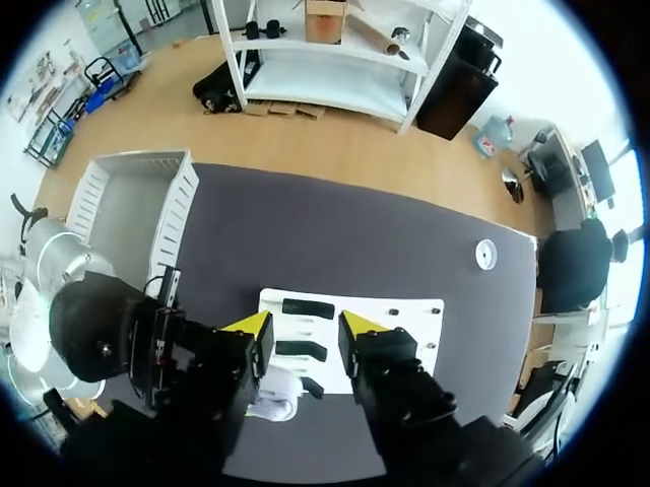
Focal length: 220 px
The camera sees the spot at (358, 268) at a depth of 319 mm.
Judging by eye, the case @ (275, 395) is 104 mm from the camera.
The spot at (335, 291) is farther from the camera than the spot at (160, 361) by 193 mm.
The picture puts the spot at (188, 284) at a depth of 299 mm.
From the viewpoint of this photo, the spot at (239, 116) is 1290 mm away.
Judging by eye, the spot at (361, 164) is 1212 mm from the camera.
